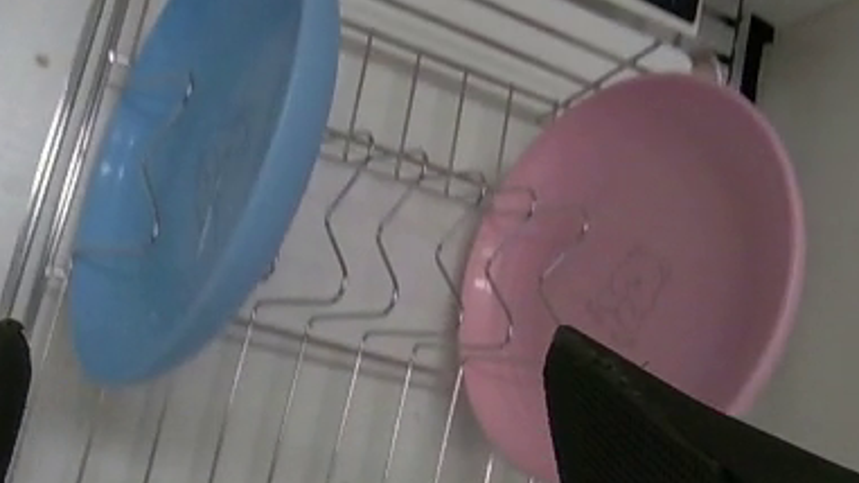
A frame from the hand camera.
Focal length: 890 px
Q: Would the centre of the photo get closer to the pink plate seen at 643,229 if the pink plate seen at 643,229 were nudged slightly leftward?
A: yes
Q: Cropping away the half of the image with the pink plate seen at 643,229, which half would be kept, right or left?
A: left
